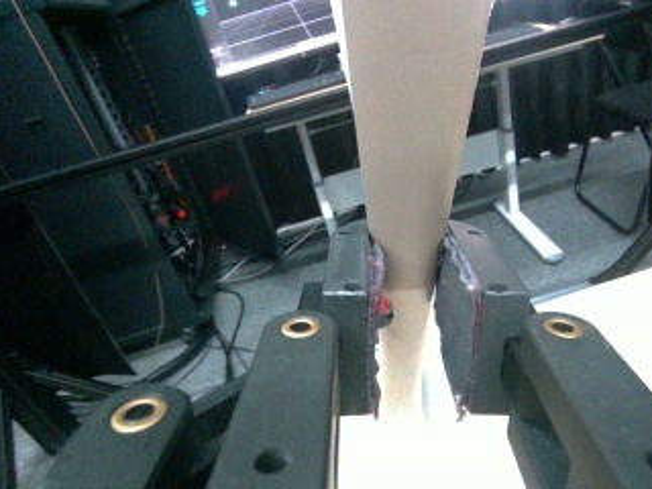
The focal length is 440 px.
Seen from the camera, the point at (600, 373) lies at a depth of 59 mm.
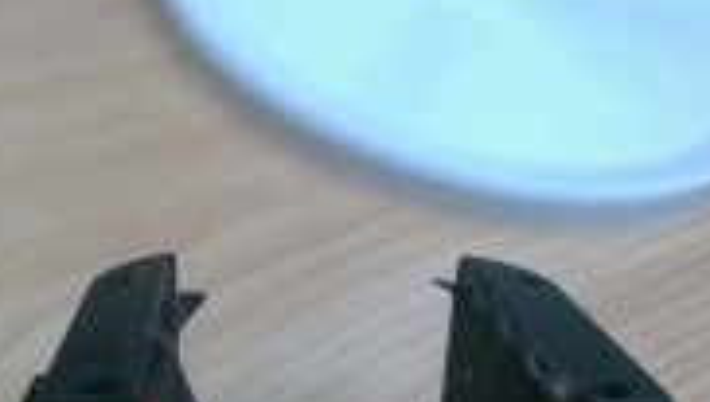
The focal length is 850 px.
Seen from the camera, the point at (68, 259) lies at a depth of 197 mm.
